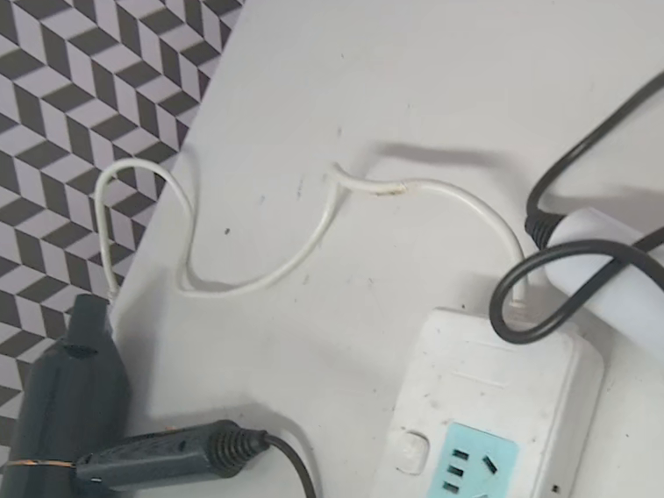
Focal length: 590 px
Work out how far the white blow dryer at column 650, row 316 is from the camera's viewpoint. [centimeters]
In camera coordinates, the white blow dryer at column 650, row 316 has a depth of 18.3 centimeters.

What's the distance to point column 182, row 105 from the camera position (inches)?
Seen from the camera, point column 182, row 105 lies at a depth of 24.0 inches.

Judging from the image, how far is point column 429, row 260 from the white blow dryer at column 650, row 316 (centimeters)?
The segment joining point column 429, row 260 and the white blow dryer at column 650, row 316 has a length of 13.4 centimeters.

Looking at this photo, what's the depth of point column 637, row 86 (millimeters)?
Point column 637, row 86 appears at a camera distance of 266 millimeters.

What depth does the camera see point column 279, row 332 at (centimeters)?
The camera is separated from point column 279, row 332 by 36.1 centimeters.

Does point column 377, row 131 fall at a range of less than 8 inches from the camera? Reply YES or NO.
NO.

